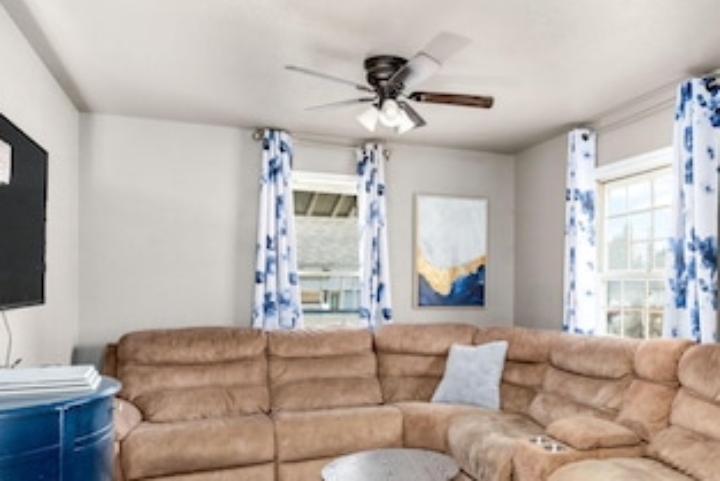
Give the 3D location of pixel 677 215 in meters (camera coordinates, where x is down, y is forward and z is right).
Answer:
(-0.15, 3.30, 1.85)

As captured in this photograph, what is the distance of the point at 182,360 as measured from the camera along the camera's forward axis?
4.39 meters

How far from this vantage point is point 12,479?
2.25 meters

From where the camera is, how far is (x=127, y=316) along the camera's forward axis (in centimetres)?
484

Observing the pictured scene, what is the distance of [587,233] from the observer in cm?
428

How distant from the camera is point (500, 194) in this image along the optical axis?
5.57 m

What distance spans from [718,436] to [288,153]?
3624 millimetres

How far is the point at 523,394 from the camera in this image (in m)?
4.08

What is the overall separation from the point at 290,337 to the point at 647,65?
3.02 metres

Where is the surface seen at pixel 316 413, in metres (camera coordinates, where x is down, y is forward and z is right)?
(1.16, 4.09, -0.26)

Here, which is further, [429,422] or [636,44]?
[429,422]

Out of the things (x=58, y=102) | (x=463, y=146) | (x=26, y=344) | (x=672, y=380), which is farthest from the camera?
(x=463, y=146)

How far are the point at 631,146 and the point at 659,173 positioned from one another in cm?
28

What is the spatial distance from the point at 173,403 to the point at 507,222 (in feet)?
10.4

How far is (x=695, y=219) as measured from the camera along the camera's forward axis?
314cm

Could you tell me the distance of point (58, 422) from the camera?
2359 mm

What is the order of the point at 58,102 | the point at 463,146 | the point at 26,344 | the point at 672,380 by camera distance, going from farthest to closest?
the point at 463,146 → the point at 58,102 → the point at 26,344 → the point at 672,380

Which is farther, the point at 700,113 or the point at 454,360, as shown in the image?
the point at 454,360

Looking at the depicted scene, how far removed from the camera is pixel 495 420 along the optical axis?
3692 mm

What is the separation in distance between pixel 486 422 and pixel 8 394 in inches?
95.8

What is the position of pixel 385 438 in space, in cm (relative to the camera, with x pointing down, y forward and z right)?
(132, 398, 19)

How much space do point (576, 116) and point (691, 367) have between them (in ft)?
7.03

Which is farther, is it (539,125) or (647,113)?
(539,125)
